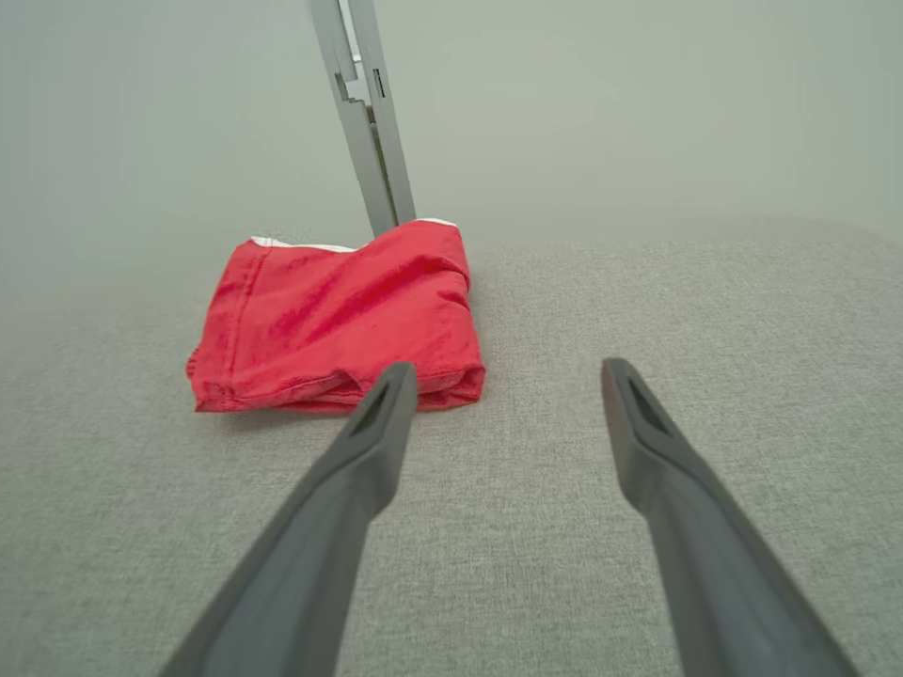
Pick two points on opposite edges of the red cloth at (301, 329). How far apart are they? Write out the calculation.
Real size ~ 15.2 cm
Edge pixels: (200, 342), (468, 310)
Size in pixels = sqrt((468 - 200)**2 + (342 - 310)**2) = 270 px
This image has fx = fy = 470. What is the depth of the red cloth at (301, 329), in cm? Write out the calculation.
Depth = focal length * real size / size in pixels = 470 * 15.2 / 270 = 26.5 cm
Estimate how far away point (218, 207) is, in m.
0.73
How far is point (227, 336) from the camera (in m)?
0.26
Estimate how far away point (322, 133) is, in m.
0.66
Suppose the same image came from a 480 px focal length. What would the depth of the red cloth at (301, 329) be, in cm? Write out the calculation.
Depth = focal length * real size / size in pixels = 480 * 15.2 / 270 = 27.0 cm
